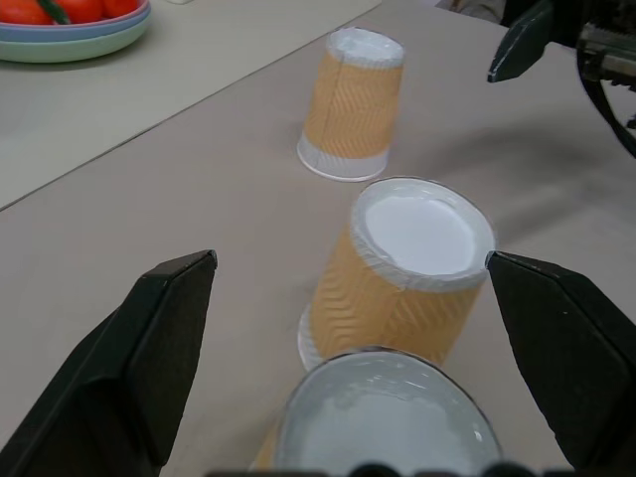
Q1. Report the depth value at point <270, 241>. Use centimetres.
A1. ~23.5 centimetres

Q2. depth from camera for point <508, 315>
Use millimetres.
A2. ~94 millimetres

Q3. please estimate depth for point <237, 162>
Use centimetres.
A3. ~28.6 centimetres

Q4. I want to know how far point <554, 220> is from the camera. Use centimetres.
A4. ~29.0 centimetres

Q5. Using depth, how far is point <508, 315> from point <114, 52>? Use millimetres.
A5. ~428 millimetres

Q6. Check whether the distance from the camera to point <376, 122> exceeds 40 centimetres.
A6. no

